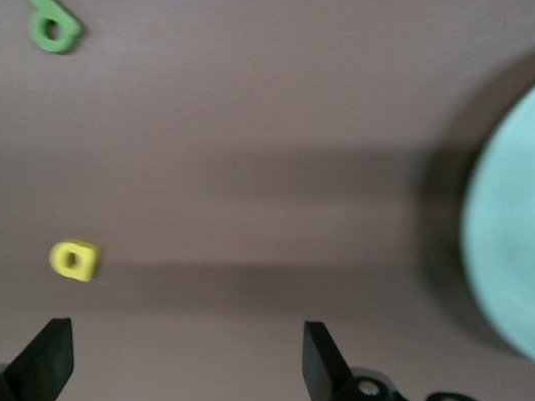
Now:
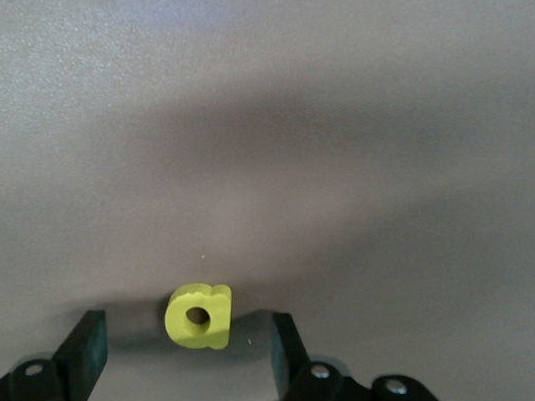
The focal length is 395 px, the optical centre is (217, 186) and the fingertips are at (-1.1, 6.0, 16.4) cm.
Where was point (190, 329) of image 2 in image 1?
[66, 264]
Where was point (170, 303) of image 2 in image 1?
[56, 246]
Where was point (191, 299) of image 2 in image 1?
[68, 246]
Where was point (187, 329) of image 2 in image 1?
[64, 264]
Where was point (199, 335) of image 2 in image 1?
[71, 269]
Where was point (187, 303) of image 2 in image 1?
[65, 248]
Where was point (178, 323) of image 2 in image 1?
[59, 258]
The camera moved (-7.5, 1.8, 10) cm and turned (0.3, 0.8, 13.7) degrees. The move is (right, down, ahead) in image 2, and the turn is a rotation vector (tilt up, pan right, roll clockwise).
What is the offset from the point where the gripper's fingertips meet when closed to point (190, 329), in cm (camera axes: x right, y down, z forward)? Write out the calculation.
Match in image 1: (66, 264)
Lens distortion: small
With the camera's turn undone = (66, 264) rotated by (-0.3, -0.8, -13.7) degrees = (83, 301)
Shift in x = 83 - 190 = -107 px
Pixels from centre = 83 - 217 = -134 px
Depth = (focal length * move right - pixels from centre * move ahead) / shift = (395 * (-7.5) - (-134) * 10) / (-107) = (-2962.5 - (-1340)) / (-107) = -1622.5 / (-107) = 15.2 cm
Right of the camera = (x - centre x) * depth / focal length = (190 - 217) * 15.2 / 395 = -1.0 cm
Down from the camera = (y - centre y) * depth / focal length = (329 - 186) * 15.2 / 395 = 5.5 cm
From the fingertips = (right, down, depth) - fingertips = (-1.0, 5.5, 15.2) - (-1.1, 6.0, 16.4) = (0.1, -0.5, -1.2) cm
Is that point where the fingertips would close? yes
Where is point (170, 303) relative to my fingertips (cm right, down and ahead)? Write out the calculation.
Match in image 1: (56, 246)
Lens distortion: small
With the camera's turn undone = (56, 246) rotated by (-0.3, -0.8, -13.7) degrees = (69, 286)
Shift in x = 69 - 170 = -101 px
Pixels from centre = 69 - 217 = -148 px
Depth = (focal length * move right - pixels from centre * move ahead) / shift = (395 * (-7.5) - (-148) * 10) / (-101) = (-2962.5 - (-1480)) / (-101) = -1482.5 / (-101) = 14.7 cm
Right of the camera = (x - centre x) * depth / focal length = (170 - 217) * 14.7 / 395 = -1.7 cm
Down from the camera = (y - centre y) * depth / focal length = (303 - 186) * 14.7 / 395 = 4.4 cm
From the fingertips = (right, down, depth) - fingertips = (-1.7, 4.4, 14.7) - (-1.1, 6.0, 16.4) = (-0.6, -1.6, -1.7) cm
Is that point where the fingertips would close? maybe
